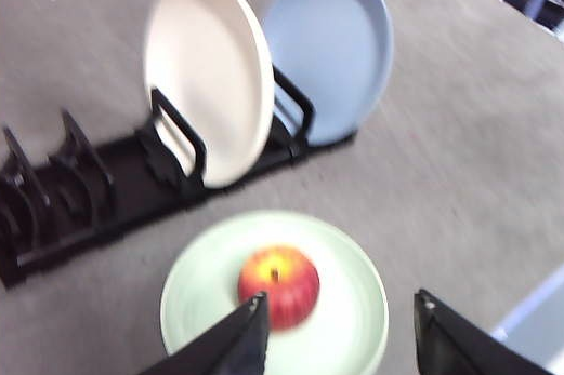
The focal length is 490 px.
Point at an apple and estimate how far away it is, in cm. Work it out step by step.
Position in the image: (280, 271)
Opposite edges: (249, 258), (311, 311)
Apparent size = √((311 - 249)² + (311 - 258)²) = 82 px
Actual size ≈ 7.0 cm
Distance from the camera = focal length · actual size / apparent size = 490 · 7.0 / 82 = 41.8 cm
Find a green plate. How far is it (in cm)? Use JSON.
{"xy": [320, 361], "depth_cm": 43.3}
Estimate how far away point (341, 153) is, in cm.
61.8
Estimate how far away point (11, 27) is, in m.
0.649
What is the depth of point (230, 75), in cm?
48.7
